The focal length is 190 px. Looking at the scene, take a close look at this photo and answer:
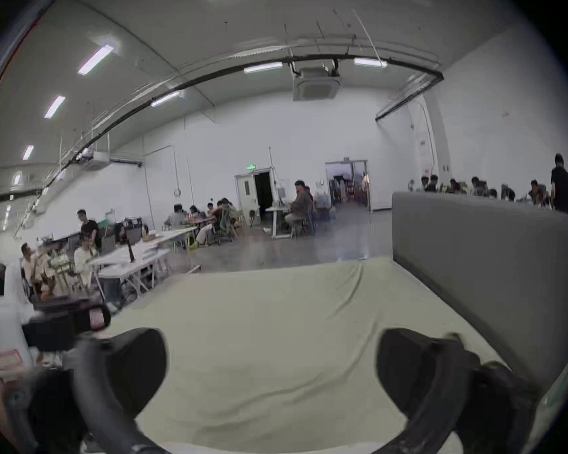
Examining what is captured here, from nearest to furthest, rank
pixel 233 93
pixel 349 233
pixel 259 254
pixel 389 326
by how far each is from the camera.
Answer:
1. pixel 389 326
2. pixel 259 254
3. pixel 349 233
4. pixel 233 93

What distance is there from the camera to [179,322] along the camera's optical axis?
2.777 feet

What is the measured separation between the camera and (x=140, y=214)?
24.646 feet

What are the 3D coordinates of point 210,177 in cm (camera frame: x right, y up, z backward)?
(-292.2, 203.0, -715.0)

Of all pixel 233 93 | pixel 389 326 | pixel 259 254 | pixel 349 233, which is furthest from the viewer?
pixel 233 93

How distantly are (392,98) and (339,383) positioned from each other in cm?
922.6

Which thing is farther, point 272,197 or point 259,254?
point 272,197

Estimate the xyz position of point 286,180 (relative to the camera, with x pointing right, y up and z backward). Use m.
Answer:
(0.111, 1.744, -7.020)

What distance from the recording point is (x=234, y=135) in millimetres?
6810

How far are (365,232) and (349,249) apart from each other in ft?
4.20

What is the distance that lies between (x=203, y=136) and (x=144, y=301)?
7587 millimetres

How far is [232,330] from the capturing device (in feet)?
2.56

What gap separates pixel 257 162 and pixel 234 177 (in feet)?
3.56

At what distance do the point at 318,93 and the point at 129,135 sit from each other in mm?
8562

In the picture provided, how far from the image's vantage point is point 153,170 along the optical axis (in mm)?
7203

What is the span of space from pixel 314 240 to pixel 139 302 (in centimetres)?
367.8

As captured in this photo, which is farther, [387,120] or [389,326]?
[387,120]

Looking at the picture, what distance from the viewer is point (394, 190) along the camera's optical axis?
675.3cm

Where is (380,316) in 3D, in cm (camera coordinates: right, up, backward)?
(44.7, -39.8, -73.0)

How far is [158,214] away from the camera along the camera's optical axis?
7.53 m

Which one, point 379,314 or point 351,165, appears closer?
point 379,314

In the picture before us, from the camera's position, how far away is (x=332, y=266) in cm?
140.7

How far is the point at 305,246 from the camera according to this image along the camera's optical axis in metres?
3.88
